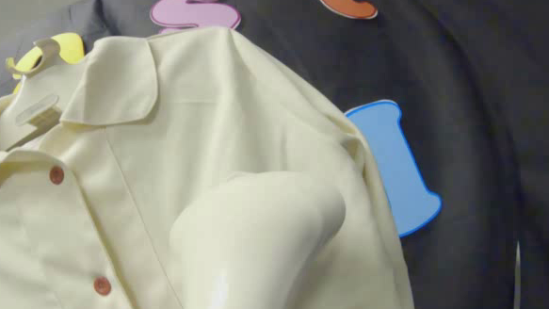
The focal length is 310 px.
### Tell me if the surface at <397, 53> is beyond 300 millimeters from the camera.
Yes

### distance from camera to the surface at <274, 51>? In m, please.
0.68 meters

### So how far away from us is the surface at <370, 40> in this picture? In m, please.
0.71 meters

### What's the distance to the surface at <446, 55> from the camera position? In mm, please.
669 millimeters

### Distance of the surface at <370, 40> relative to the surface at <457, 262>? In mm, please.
607 millimeters

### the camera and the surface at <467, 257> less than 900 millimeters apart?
Yes

